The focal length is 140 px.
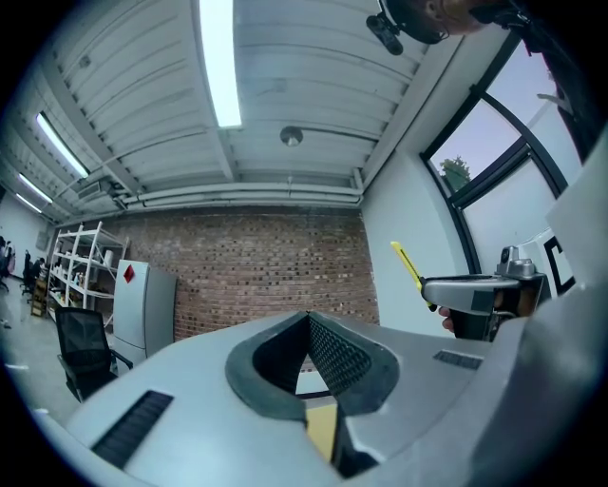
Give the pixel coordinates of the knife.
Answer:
(408, 267)

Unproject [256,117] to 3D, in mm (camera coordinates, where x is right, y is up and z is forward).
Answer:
(-491, 1212, 1099)

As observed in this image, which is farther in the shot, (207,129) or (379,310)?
(379,310)

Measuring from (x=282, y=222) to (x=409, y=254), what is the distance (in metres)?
1.557

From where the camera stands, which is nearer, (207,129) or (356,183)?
(207,129)

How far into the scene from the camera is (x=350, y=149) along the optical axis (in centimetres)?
154.7

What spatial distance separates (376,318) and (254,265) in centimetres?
170.3

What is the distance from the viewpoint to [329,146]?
1.508m

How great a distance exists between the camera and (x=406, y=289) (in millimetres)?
1252

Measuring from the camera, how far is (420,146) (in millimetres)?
1123

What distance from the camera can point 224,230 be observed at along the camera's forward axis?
1.748m

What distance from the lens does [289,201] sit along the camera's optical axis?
6.188ft

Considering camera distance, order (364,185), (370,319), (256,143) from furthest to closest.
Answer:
(364,185)
(370,319)
(256,143)

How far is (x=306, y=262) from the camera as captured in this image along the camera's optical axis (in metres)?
1.775

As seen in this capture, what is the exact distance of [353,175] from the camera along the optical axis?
1.891 m

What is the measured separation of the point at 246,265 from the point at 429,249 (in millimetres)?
1899

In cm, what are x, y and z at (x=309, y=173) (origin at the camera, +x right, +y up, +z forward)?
(4.2, 95.7, 191.1)

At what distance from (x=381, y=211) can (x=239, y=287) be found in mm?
1963
